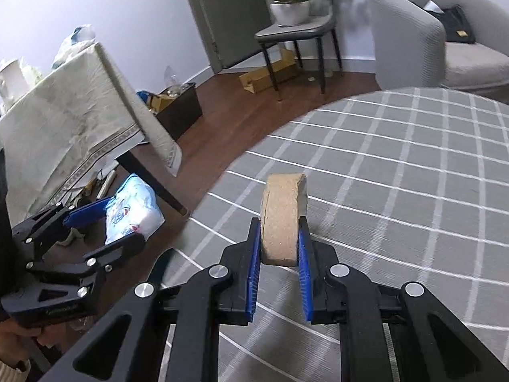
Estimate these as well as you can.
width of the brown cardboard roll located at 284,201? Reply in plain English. The brown cardboard roll located at 284,201 is roughly 1.8 centimeters across.
